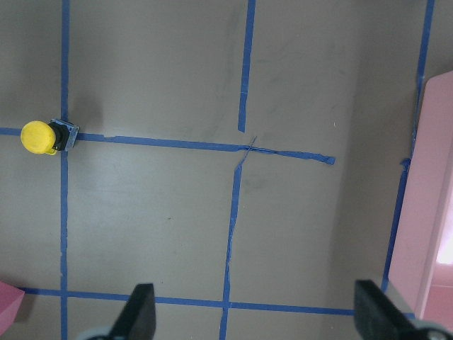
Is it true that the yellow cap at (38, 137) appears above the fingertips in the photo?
yes
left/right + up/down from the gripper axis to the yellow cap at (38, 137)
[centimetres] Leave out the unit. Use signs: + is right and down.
(-23, -7)
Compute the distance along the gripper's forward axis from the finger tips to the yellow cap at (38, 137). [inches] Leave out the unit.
9
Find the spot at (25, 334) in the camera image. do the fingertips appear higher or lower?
higher
